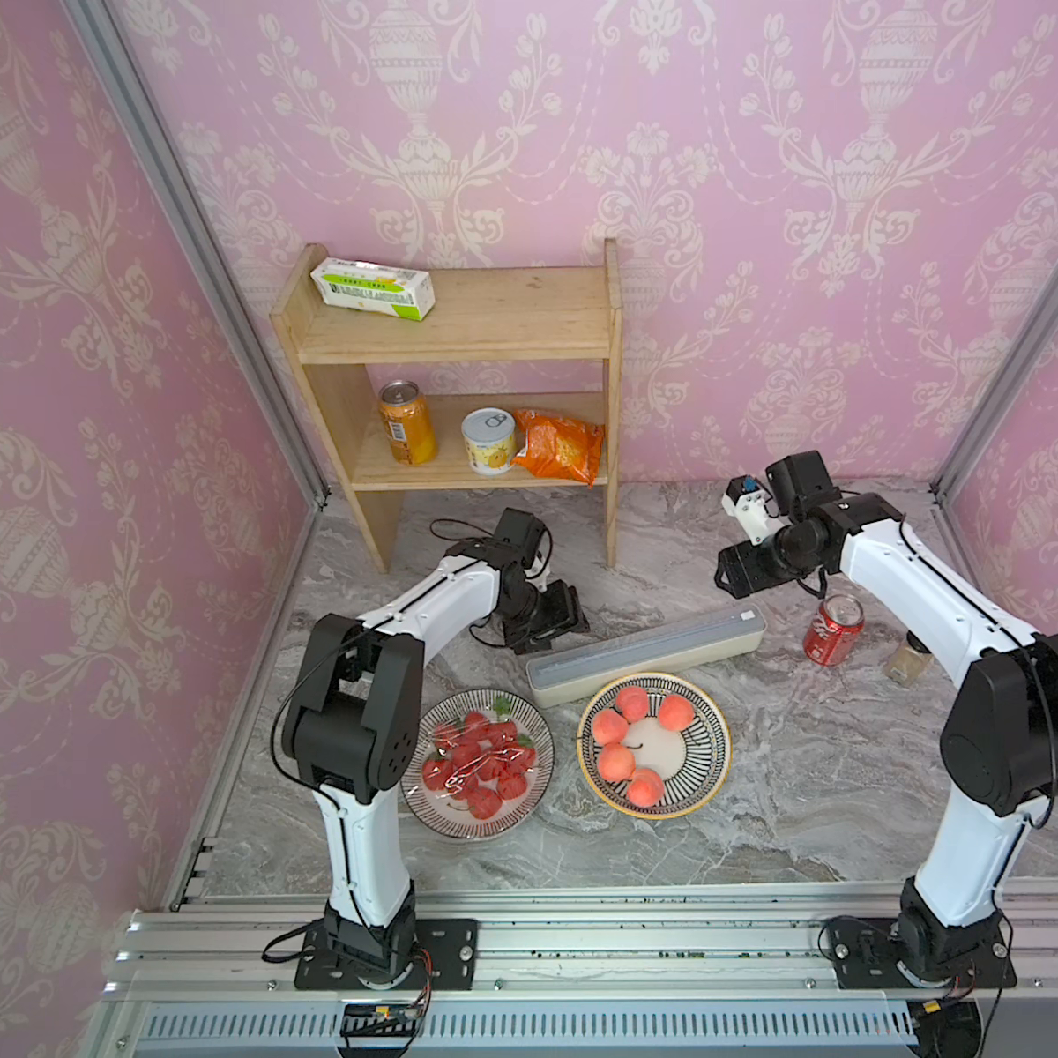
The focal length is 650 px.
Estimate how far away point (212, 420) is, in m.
0.945
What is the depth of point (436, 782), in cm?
85.2
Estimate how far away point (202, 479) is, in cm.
92.3
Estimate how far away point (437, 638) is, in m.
0.605
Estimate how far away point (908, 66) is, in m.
0.748
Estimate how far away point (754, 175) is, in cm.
83.9
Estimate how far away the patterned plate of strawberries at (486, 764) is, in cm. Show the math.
Actual span ≈ 19.6 cm
Endpoints: (475, 839), (497, 689)
Span in pixels = sqrt((497 - 475)^2 + (839 - 689)^2) = 152 px
Depth = focal length * actual span / span in pixels = 650 * 19.6 / 152 = 83.8 cm
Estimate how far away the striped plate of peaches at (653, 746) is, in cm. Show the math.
Actual span ≈ 21.0 cm
Endpoints: (599, 800), (707, 692)
Span in pixels = sqrt((707 - 599)^2 + (800 - 692)^2) = 153 px
Depth = focal length * actual span / span in pixels = 650 * 21.0 / 153 = 89.2 cm
